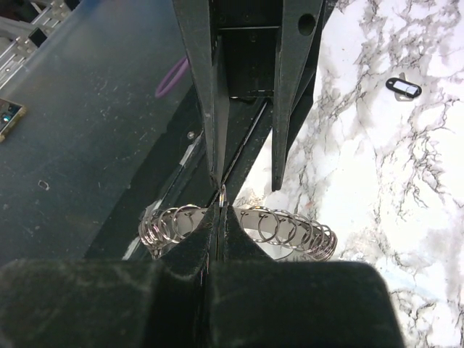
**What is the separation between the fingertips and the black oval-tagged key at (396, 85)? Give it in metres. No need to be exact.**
0.39

